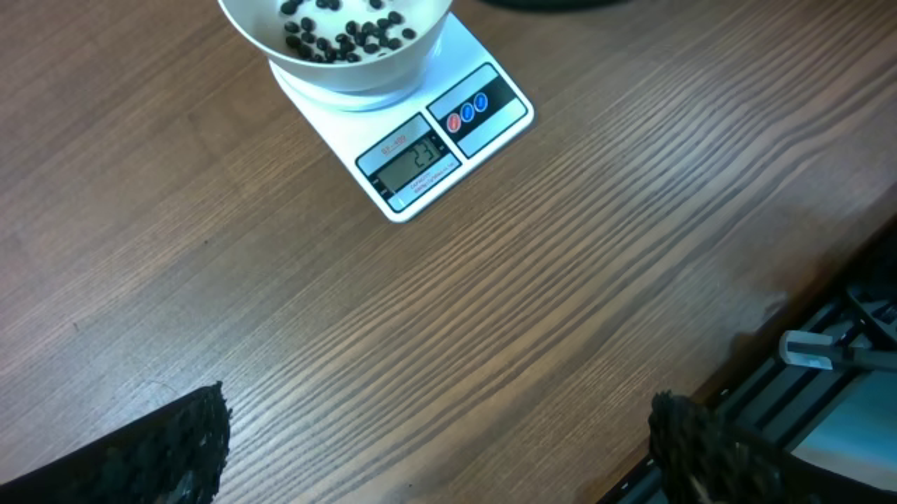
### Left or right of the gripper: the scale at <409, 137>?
left

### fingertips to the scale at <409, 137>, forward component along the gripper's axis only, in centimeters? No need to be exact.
30

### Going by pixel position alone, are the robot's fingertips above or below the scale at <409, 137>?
below

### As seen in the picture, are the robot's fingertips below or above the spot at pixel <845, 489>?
above

